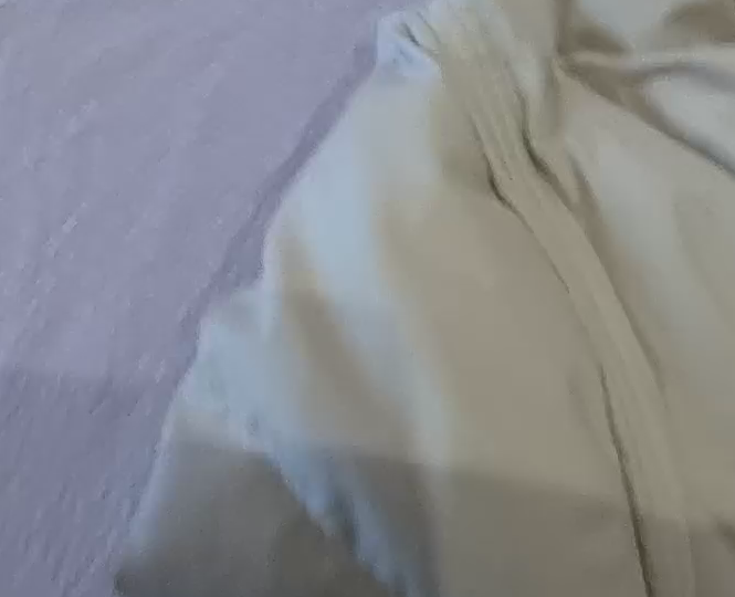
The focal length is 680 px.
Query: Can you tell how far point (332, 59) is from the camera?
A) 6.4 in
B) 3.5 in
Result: A)
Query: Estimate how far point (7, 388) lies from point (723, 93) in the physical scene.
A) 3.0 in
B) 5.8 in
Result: B)
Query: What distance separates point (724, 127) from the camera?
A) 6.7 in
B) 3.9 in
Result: B)
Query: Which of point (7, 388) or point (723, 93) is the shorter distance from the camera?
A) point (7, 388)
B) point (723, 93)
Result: B)
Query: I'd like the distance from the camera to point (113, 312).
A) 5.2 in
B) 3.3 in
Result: A)
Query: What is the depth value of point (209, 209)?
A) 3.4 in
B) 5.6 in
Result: B)
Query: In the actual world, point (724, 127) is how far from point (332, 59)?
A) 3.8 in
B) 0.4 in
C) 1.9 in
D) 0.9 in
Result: A)
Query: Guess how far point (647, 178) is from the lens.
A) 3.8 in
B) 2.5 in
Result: A)
